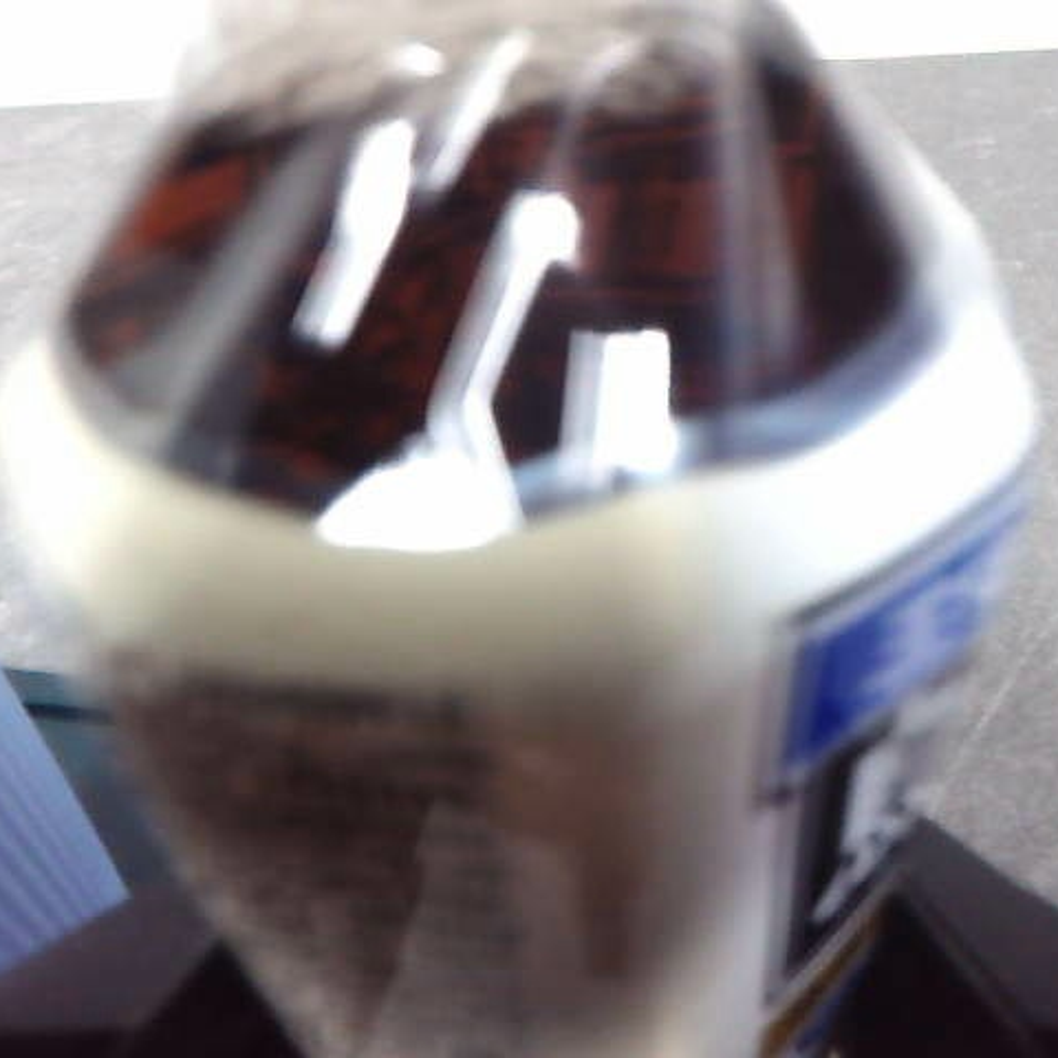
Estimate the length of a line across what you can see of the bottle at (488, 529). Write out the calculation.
Physical size ≈ 29.1 cm
Endpoints: (25, 529), (1012, 529)
Size in the image = 1012 - 25 = 987 px
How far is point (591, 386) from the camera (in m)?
0.23
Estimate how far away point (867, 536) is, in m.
0.25
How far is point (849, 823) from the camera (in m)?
0.10
